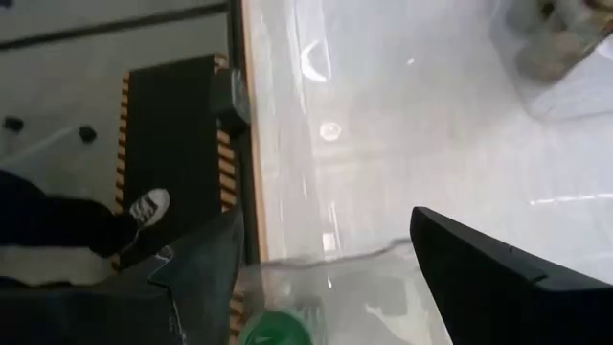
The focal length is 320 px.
gripper advance to level with the green lid seen at 279,330 = 4.3 cm
hand lateral shift for the green lid seen at 279,330 = 2.5 cm to the left
